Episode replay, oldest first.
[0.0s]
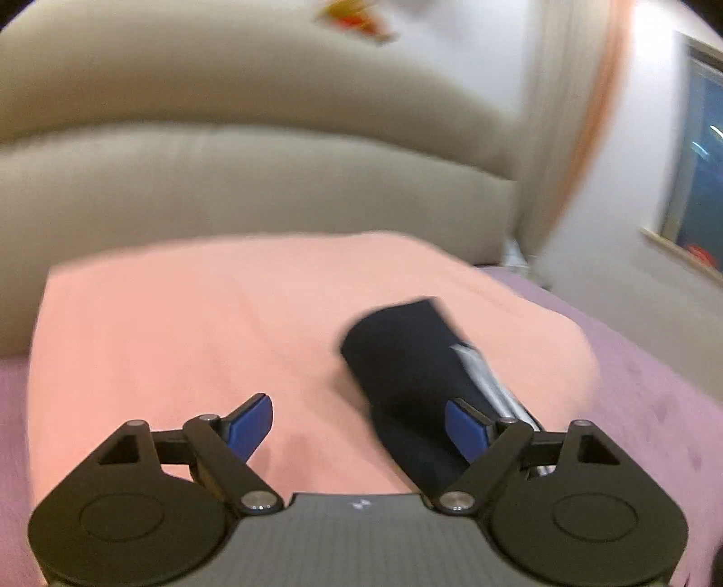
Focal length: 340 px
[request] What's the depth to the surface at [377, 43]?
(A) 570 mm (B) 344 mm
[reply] (A) 570 mm
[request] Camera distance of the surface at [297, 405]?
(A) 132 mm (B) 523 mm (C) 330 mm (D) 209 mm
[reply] (D) 209 mm
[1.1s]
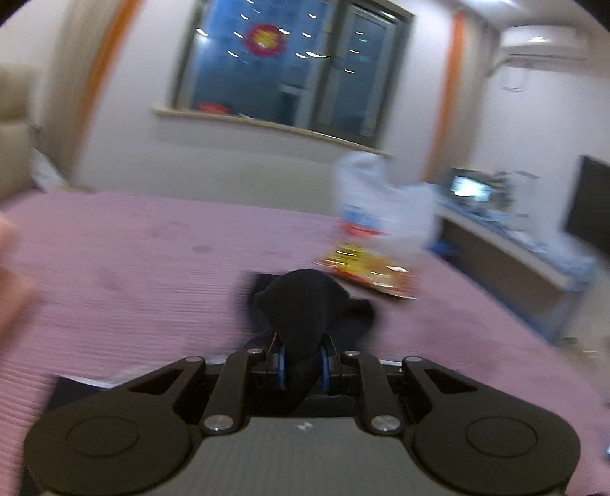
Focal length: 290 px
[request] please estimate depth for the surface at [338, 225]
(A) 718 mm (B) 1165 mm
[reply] (B) 1165 mm
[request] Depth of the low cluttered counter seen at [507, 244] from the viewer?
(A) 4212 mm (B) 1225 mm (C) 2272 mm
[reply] (B) 1225 mm
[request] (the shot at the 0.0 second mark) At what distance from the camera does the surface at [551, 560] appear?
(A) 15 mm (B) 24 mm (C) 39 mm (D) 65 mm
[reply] (C) 39 mm
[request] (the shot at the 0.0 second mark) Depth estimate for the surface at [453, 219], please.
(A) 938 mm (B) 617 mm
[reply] (A) 938 mm
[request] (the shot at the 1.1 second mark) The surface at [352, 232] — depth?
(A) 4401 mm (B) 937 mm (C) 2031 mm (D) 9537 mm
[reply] (B) 937 mm
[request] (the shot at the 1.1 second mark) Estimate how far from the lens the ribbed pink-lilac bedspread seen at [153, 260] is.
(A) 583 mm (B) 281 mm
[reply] (A) 583 mm
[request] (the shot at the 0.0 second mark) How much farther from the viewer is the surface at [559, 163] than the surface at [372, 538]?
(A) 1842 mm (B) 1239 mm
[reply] (B) 1239 mm
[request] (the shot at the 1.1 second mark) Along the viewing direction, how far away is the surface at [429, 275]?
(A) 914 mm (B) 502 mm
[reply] (A) 914 mm
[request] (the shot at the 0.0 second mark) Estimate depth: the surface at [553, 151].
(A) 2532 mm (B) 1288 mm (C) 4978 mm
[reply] (B) 1288 mm
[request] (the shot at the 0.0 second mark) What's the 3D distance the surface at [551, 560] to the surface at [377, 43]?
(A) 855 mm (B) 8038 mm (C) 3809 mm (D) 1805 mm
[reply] (A) 855 mm
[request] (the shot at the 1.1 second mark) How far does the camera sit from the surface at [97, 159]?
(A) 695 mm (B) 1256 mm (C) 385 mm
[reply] (B) 1256 mm
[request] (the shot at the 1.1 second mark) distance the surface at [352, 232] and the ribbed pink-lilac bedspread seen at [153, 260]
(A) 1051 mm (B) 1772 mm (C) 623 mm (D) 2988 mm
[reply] (C) 623 mm
